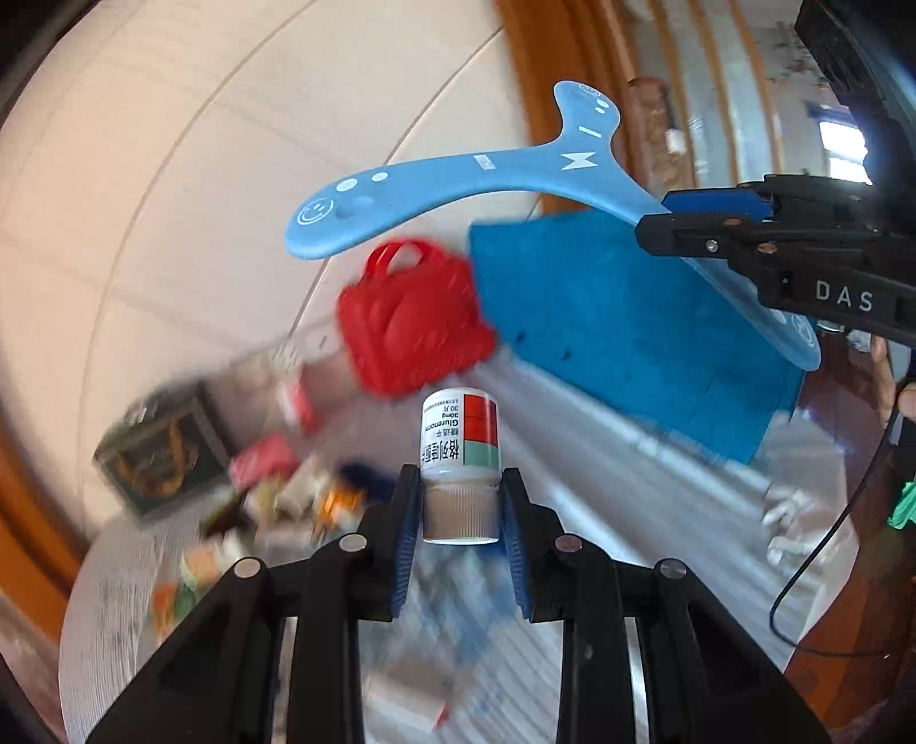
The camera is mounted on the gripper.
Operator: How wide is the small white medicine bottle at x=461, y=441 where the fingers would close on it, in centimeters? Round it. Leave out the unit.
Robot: 3
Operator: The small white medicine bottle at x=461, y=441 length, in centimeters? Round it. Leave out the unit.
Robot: 5
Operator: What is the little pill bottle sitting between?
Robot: The two black gripper jaws
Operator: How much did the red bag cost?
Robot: Can't tell from the photo
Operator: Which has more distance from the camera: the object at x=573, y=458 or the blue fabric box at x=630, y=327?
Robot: object at x=573, y=458
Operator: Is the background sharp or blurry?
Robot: Blurry
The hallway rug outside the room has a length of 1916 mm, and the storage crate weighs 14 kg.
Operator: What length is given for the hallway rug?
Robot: 1916 mm
